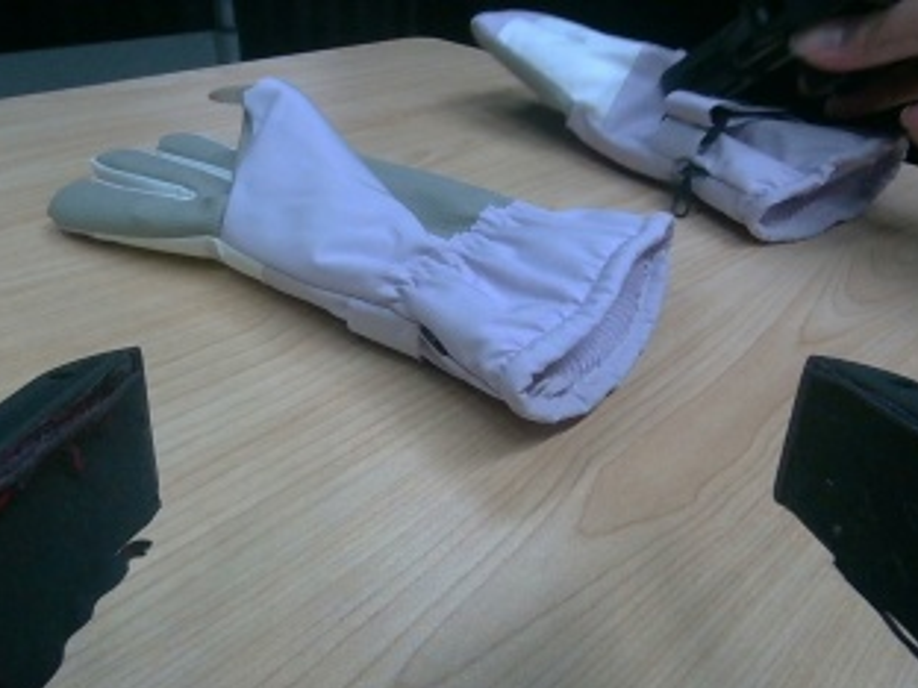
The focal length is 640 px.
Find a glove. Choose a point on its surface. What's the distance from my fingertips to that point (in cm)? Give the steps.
Where the fingertips would meet: at (460, 395), depth ≈ 11.4 cm
Glove: at (784, 172), depth ≈ 28.8 cm
Ahead = object depth − fingertip depth = 28.8 − 11.4 = 17.4 cm
Right of the fingertips ≈ 16.2 cm
Down from the fingertips ≈ -9.0 cm
Distance = √(ahead² + right² + down²) = √(17.4² + 16.2² + (-9.0)²) = 25.4 cm
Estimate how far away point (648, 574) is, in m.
0.148
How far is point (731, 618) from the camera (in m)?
0.140
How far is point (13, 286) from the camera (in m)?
0.241
